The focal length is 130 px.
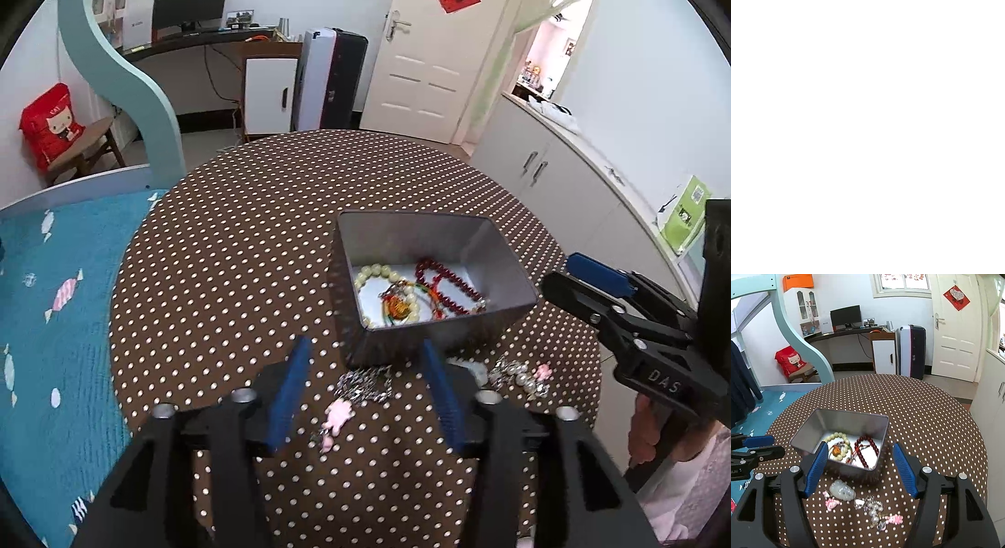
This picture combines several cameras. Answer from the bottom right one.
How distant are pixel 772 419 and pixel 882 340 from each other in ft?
4.524

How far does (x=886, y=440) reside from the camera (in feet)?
0.650

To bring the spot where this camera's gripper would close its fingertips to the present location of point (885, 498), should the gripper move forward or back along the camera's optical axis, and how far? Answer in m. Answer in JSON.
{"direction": "forward", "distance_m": 0.037}

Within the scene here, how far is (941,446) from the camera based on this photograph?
220mm

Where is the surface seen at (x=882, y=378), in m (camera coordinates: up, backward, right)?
(0.116, -0.453, 0.051)

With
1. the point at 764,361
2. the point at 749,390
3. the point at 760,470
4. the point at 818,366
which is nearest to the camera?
the point at 760,470

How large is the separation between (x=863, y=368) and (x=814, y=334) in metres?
1.092

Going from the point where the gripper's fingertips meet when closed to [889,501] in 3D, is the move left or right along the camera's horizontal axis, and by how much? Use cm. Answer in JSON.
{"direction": "right", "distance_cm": 4.1}

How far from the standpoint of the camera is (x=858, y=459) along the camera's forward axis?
222mm

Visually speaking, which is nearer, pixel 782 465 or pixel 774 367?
pixel 782 465

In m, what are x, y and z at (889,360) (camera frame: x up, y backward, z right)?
(0.624, -1.506, 0.266)

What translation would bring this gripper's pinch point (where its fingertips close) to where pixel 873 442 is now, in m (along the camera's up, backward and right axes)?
(-0.023, -0.115, 0.018)

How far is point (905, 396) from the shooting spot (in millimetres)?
355

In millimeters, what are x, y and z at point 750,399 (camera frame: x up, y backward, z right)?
(122, -933, -1207)

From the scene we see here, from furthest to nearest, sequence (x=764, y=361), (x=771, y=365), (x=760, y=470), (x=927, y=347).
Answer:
(x=927, y=347)
(x=771, y=365)
(x=764, y=361)
(x=760, y=470)

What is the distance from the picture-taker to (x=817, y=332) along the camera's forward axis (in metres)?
1.874

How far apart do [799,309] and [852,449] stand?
7.232 ft

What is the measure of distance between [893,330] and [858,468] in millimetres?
1839

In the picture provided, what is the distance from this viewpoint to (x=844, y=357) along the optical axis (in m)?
2.305

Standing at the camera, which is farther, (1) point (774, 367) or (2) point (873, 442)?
(1) point (774, 367)

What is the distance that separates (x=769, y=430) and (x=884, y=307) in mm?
2108

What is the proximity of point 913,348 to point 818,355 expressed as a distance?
121.5 centimetres

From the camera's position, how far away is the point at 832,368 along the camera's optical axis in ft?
8.172

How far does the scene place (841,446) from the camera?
9.58 inches

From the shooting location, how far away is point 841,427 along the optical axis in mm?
260

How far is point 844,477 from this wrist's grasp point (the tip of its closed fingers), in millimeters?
103
